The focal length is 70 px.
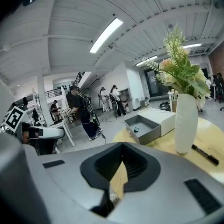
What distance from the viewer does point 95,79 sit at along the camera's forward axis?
16.286 feet

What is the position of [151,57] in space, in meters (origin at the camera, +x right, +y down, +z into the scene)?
(1.702, -2.507, 2.155)

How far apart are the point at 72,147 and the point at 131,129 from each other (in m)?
2.099

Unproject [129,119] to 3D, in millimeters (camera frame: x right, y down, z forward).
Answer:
(129, 57, 469)

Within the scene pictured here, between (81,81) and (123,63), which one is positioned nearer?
(123,63)

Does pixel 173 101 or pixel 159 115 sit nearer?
pixel 159 115

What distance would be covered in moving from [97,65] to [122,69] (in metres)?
1.319

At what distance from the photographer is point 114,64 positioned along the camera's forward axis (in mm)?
3279

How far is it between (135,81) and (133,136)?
151.86 inches

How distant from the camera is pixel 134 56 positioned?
2687 millimetres

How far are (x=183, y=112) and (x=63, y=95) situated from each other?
224.32 inches

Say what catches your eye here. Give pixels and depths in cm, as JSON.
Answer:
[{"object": "box", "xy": [145, 129], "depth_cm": 35.5}]

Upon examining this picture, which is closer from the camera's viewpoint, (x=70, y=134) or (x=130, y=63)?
(x=70, y=134)

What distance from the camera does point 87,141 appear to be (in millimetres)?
1816

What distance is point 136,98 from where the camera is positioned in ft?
11.347

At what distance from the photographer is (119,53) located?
233.5 centimetres

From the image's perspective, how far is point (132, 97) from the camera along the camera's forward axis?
10.830 ft

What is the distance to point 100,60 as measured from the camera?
2.447 metres
